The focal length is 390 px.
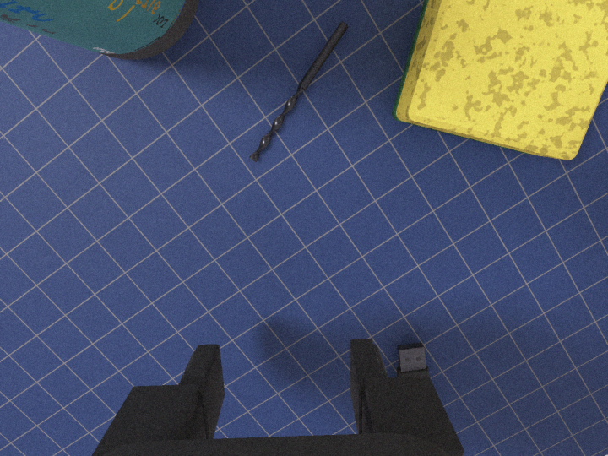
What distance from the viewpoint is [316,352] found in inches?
7.54

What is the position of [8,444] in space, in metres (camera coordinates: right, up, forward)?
(-0.153, -0.112, 0.203)

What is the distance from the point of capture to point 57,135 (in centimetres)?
16.2

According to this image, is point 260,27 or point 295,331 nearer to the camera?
point 260,27

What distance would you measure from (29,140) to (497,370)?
23.8 cm

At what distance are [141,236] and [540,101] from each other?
0.17 metres

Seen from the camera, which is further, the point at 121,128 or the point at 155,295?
the point at 155,295

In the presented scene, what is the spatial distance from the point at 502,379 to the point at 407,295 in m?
0.07

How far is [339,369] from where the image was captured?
194mm

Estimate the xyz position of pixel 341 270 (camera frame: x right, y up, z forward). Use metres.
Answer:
(0.017, -0.020, 0.180)

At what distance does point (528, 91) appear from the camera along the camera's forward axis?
133 mm

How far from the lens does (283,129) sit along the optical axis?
0.534 feet

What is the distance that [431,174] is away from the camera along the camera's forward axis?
0.17m

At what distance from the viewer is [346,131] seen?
0.536 feet

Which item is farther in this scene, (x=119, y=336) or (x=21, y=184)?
(x=119, y=336)

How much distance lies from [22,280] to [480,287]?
211 millimetres

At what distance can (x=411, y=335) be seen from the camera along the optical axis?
0.19 meters
